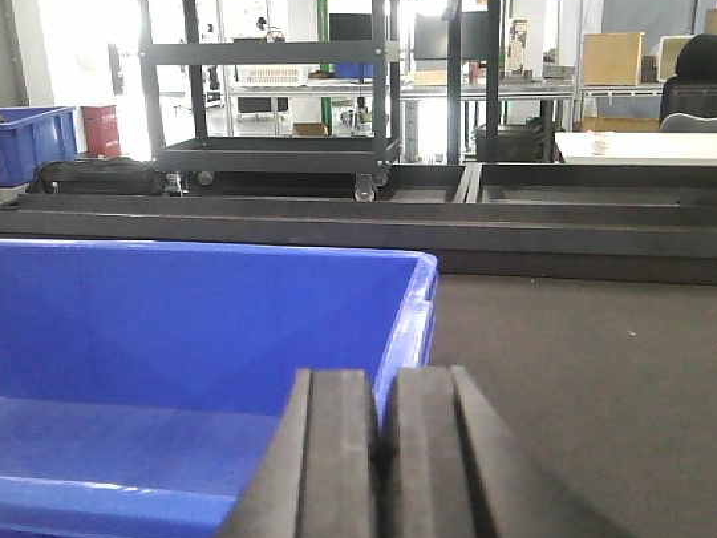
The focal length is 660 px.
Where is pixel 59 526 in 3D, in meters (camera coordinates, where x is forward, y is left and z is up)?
(0.305, 0.134, -0.115)

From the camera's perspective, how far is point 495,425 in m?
0.097

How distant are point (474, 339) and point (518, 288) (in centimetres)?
17.4

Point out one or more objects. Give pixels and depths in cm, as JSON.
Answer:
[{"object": "bin", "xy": [148, 323], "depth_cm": 63.9}, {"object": "black shelf cart", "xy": [266, 57], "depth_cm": 171.2}, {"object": "white table", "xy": [651, 145], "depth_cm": 227.6}, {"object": "belt", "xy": [611, 376], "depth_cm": 70.4}]

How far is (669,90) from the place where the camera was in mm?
2848

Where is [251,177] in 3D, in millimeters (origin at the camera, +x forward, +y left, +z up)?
(1835, 300, 259)

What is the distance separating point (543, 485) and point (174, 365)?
0.604m

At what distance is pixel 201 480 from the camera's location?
56.0 centimetres

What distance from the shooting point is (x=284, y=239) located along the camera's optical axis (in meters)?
1.054

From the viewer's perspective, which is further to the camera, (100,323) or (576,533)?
(100,323)

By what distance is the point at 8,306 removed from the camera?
0.658 m

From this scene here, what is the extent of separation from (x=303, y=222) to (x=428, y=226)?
20.1cm

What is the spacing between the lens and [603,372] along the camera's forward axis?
0.714 m

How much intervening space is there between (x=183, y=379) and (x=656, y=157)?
1.861 m

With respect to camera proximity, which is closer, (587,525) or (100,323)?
(587,525)

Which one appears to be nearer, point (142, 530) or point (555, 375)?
point (142, 530)

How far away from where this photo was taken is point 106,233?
1125mm

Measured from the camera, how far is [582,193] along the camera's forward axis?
1.794m
